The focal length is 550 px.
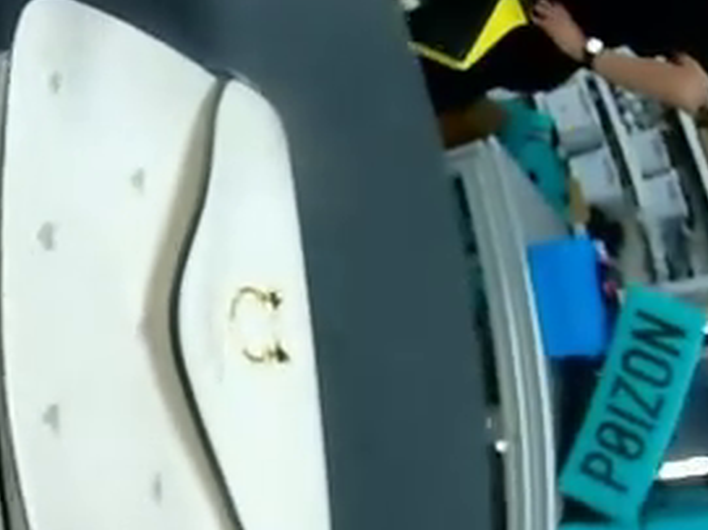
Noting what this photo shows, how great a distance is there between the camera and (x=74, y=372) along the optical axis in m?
0.120

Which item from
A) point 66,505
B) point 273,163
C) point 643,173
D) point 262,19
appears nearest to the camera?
point 66,505

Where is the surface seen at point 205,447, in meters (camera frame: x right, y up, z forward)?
(-0.042, -0.052, 0.148)

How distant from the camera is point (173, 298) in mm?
152

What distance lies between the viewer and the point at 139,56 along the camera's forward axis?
0.542 ft

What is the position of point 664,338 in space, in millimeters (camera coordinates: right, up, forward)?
(491, -78, 765)

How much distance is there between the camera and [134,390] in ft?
0.437

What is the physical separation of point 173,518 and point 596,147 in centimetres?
283.3

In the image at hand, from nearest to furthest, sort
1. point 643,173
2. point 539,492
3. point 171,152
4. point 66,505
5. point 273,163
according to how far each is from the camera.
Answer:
point 66,505
point 171,152
point 273,163
point 539,492
point 643,173

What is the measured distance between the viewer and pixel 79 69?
0.142 meters

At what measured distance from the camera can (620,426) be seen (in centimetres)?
78.2

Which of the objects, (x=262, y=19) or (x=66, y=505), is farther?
(x=262, y=19)

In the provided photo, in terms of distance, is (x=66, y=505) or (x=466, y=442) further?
(x=466, y=442)

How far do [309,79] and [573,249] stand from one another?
0.632m

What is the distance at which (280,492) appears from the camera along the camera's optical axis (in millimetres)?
171

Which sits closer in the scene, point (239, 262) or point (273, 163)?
point (239, 262)

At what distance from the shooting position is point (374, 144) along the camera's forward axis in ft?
1.472

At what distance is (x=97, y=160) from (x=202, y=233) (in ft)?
0.129

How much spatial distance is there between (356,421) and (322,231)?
115 millimetres

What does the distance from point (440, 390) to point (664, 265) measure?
2369mm

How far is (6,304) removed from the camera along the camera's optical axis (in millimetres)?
109

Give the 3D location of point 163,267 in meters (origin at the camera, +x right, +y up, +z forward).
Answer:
(-0.054, 0.000, 0.153)

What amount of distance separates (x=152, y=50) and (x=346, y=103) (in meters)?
0.265
